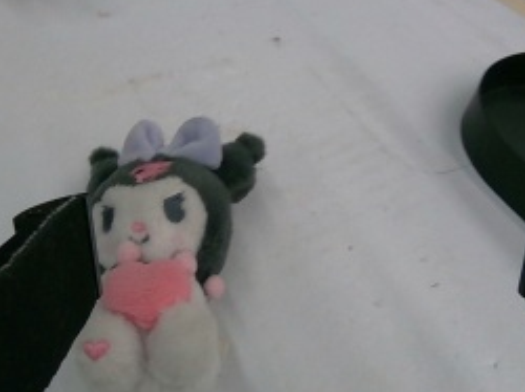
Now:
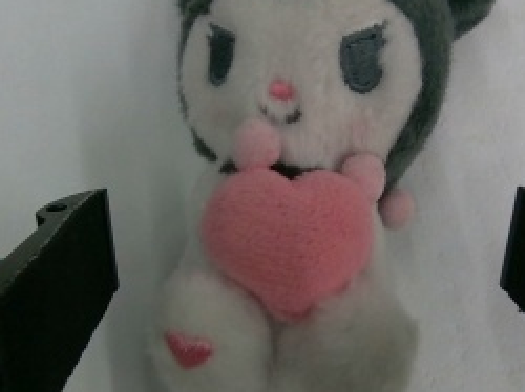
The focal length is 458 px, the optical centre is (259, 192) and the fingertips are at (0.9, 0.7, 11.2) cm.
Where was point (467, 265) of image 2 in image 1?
[279, 328]
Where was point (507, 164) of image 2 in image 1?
[294, 268]
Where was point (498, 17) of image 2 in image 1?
[276, 191]
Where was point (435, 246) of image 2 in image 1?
[258, 320]
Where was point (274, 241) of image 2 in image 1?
[134, 285]
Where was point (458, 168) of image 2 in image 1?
[266, 274]
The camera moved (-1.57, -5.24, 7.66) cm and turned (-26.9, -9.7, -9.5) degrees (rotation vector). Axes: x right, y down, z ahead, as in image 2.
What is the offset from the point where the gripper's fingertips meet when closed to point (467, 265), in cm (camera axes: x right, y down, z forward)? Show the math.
Same point in image 1: (279, 328)
Lens distortion: small
Corrected for the turn = (279, 328) rotated by (26.9, 9.7, 9.5) degrees = (353, 117)
Disparity in y = 117 - 265 = -148 px
Pixels from centre = 117 - 192 = -75 px
Depth = (focal length * move down - pixels from centre * move ahead) / disparity = (458 * (-5.24) - (-75) * 7.66) / (-148) = (-2399.92 - (-574.5)) / (-148) = -1825.42 / (-148) = 12.3 cm
Right of the camera = (x - centre x) * depth / focal length = (467 - 259) * 12.3 / 458 = 5.6 cm
Down from the camera = (y - centre y) * depth / focal length = (265 - 192) * 12.3 / 458 = 2.0 cm
From the fingertips = (right, down, depth) - fingertips = (5.6, 2.0, 12.3) - (0.9, 0.7, 11.2) = (4.7, 1.3, 1.1) cm
Between the fingers? maybe
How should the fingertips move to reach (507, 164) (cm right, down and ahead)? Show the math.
Same point in image 1: (294, 268)
Lens distortion: small
Corrected for the turn = (294, 268) rotated by (26.9, 9.7, 9.5) degrees = (382, 60)
Disparity in x = 382 - 507 = -125 px
Pixels from centre = 382 - 259 = 123 px
Depth = (focal length * move right - pixels from centre * move ahead) / disparity = (458 * (-1.57) - 123 * 7.66) / (-125) = (-719.06 - 942.18) / (-125) = -1661.24 / (-125) = 13.3 cm
Right of the camera = (x - centre x) * depth / focal length = (507 - 259) * 13.3 / 458 = 7.2 cm
Down from the camera = (y - centre y) * depth / focal length = (164 - 192) * 13.3 / 458 = -0.8 cm
From the fingertips = (right, down, depth) - fingertips = (7.2, -0.8, 13.3) - (0.9, 0.7, 11.2) = (6.3, -1.5, 2.1) cm
Between the fingers? no
